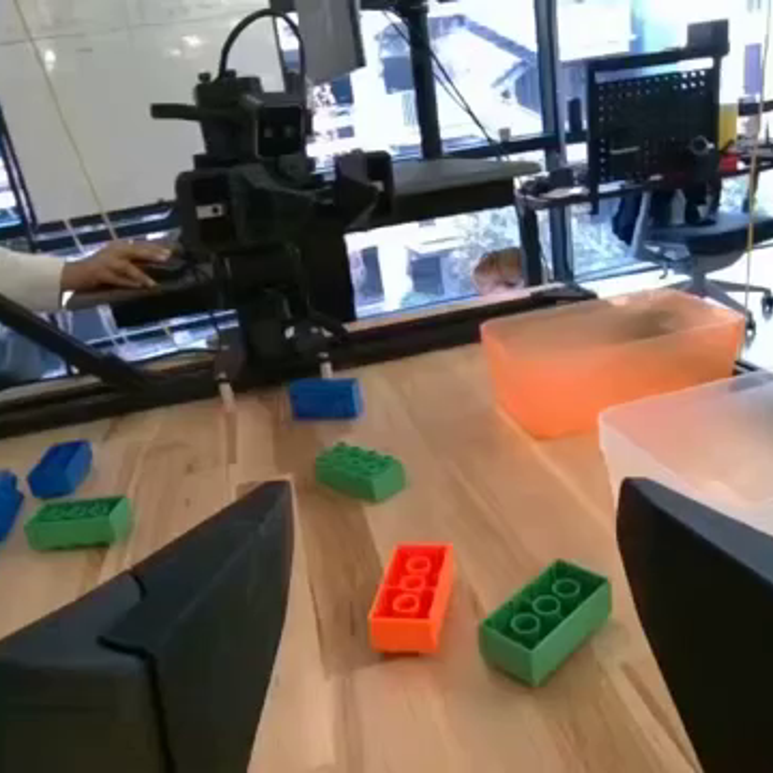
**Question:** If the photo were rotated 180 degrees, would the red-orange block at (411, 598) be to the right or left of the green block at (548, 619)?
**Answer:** Right

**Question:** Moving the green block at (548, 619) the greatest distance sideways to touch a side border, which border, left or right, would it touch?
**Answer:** Left

